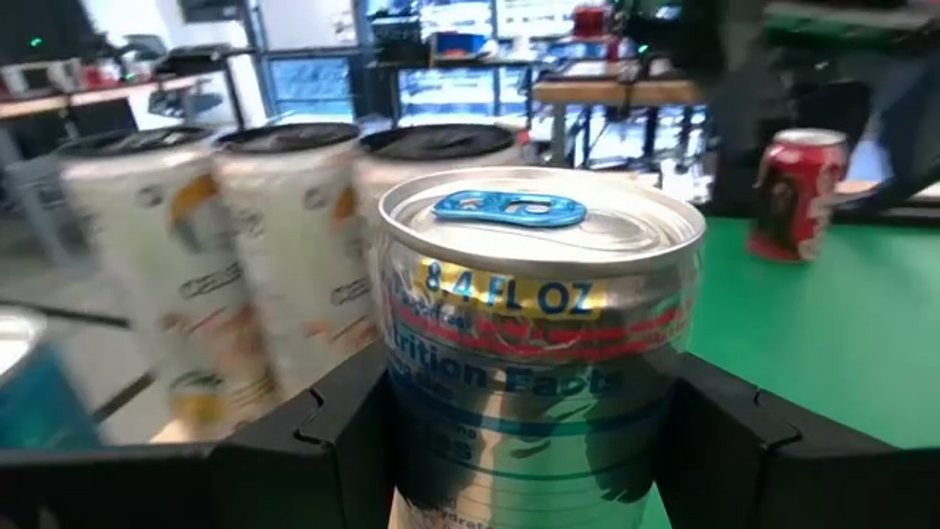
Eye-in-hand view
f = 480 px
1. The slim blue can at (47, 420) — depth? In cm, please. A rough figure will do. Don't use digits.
Nine centimetres.
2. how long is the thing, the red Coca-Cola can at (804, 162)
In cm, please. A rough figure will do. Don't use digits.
Fourteen centimetres.
